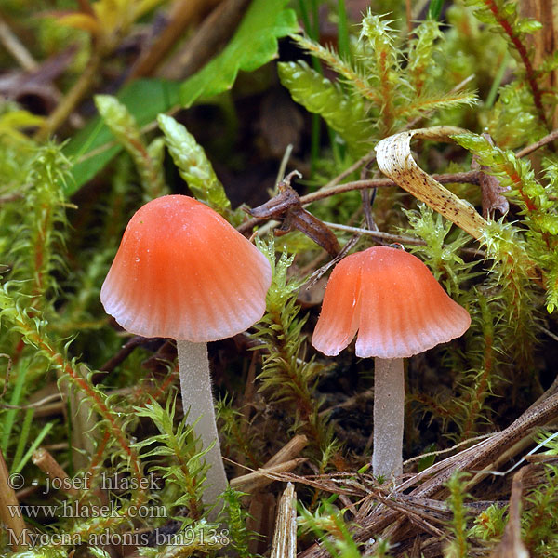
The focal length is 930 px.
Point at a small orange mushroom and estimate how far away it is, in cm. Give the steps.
Location: (386, 330)
Endpoints: (384, 246), (391, 473)
Span in the image = √((391 - 384)² + (473 - 246)²) = 227 px
Physical span ≈ 1.5 cm
Depth = focal length × physical span / span in the image = 930 × 1.5 / 227 = 6.1 cm
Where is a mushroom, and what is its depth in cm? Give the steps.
Location: (187, 296)
Endpoints: (170, 195), (215, 499)
Span in the image = √((215 - 170)² + (499 - 195)²) = 307 px
Physical span ≈ 2.0 cm
Depth = focal length × physical span / span in the image = 930 × 2.0 / 307 = 6.1 cm
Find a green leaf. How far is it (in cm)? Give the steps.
Location: (102, 138)
Endpoints: (64, 191), (167, 81)
Span in the image = √((167 - 64)² + (191 - 81)²) = 151 px
Physical span ≈ 1.5 cm
Depth = focal length × physical span / span in the image = 930 × 1.5 / 151 = 9.2 cm
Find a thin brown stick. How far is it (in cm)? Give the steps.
Location: (362, 186)
Endpoints: (237, 229), (477, 171)
Span in the image = √((477 - 237)² + (229 - 171)²) = 247 px
Physical span ≈ 1.9 cm
Depth = focal length × physical span / span in the image = 930 × 1.9 / 247 = 7.2 cm
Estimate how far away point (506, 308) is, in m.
0.067
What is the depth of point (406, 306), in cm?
6.0
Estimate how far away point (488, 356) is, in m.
0.068
